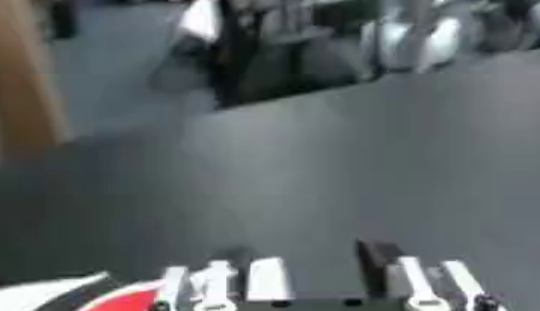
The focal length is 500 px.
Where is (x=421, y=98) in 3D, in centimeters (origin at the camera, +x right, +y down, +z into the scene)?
(19.1, -7.1, 61.7)

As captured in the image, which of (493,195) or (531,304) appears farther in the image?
(493,195)

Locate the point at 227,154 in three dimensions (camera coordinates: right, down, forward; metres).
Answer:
(-0.046, -0.001, 0.544)

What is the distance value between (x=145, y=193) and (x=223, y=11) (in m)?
1.297

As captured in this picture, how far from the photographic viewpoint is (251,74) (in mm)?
1685

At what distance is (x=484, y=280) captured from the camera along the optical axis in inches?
13.41

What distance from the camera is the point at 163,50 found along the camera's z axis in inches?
160.84

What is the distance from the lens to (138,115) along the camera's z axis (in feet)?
9.575

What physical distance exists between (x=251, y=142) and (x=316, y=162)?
8.9cm

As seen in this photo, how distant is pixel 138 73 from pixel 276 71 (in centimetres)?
219.6

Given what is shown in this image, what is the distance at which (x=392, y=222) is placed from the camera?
1.339 feet

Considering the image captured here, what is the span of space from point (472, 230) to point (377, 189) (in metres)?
0.093

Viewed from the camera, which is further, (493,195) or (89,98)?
(89,98)

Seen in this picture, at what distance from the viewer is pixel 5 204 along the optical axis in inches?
19.79

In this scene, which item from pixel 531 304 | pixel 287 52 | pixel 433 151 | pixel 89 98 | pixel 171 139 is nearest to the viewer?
pixel 531 304

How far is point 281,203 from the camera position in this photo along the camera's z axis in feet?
1.478

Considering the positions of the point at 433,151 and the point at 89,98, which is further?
the point at 89,98

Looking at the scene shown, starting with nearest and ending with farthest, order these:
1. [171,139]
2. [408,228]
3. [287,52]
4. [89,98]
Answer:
[408,228]
[171,139]
[287,52]
[89,98]

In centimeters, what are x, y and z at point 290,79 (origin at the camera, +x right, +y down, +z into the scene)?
(6.9, -25.7, 166.3)

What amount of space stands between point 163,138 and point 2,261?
0.230 m

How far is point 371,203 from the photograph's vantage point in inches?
17.13

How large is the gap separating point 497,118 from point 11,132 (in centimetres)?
106.2

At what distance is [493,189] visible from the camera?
432mm
